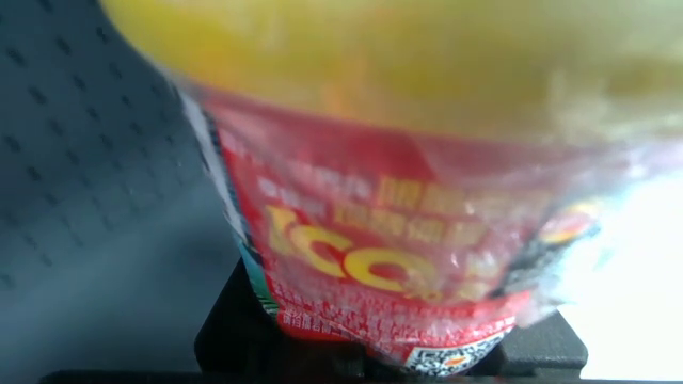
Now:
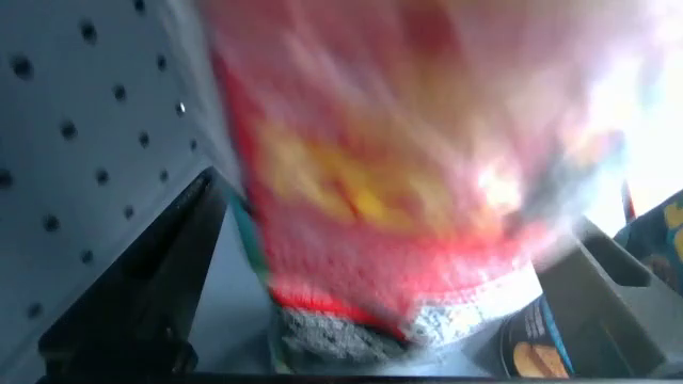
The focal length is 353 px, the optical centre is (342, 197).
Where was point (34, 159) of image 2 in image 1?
[163, 88]
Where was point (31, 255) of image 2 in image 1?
[148, 127]
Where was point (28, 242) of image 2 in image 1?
[149, 121]
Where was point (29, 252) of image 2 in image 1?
[148, 125]
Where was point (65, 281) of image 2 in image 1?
[154, 147]
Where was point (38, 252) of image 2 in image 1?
[151, 127]
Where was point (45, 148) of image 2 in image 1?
[167, 85]
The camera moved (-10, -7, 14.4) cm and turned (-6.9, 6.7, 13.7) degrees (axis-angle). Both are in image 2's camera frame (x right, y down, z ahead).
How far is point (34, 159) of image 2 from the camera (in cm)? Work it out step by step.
Match in image 1: (163, 88)
Lens distortion: small
With the camera's turn undone = (163, 88) rotated by (6.9, -6.7, -13.7) degrees = (70, 87)
Parallax in y = 87 - 159 = -72 px
Pixels from centre = 87 - 197 = -110 px
Depth = (focal length * move down - pixels from centre * move ahead) / parallax = (353 * (-7) - (-110) * 14.4) / (-72) = (-2471 - (-1584)) / (-72) = -887 / (-72) = 12.3 cm
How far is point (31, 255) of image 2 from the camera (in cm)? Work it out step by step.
Match in image 1: (148, 127)
Lens distortion: small
With the camera's turn undone = (148, 127) rotated by (6.9, -6.7, -13.7) degrees = (67, 133)
Parallax in y = 133 - 255 = -122 px
Pixels from centre = 133 - 197 = -64 px
Depth = (focal length * move down - pixels from centre * move ahead) / parallax = (353 * (-7) - (-64) * 14.4) / (-122) = (-2471 - (-921.6)) / (-122) = -1549.4 / (-122) = 12.7 cm
